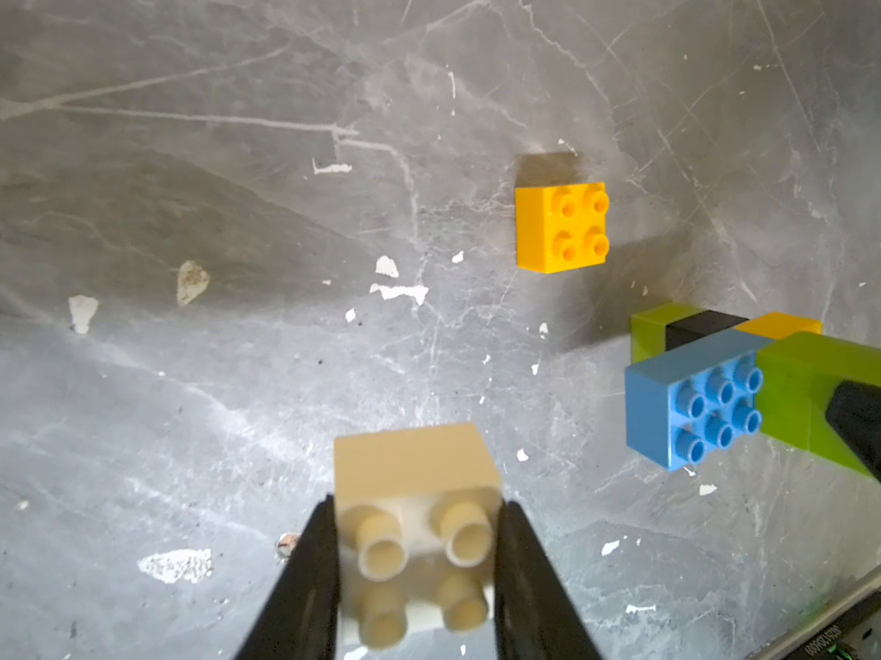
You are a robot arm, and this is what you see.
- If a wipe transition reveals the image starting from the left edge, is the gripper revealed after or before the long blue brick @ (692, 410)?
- before
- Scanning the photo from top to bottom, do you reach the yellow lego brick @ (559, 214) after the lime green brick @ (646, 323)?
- no
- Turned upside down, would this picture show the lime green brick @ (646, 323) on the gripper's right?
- no
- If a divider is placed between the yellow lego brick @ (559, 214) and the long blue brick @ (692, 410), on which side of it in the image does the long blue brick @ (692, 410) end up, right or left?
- right
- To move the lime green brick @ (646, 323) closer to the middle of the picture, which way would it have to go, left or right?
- left
